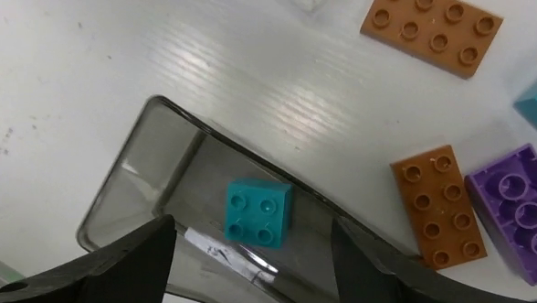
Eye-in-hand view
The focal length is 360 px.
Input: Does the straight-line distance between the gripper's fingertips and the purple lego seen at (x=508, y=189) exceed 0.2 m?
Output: no
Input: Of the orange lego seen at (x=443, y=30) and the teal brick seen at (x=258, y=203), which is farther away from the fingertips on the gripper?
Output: the orange lego
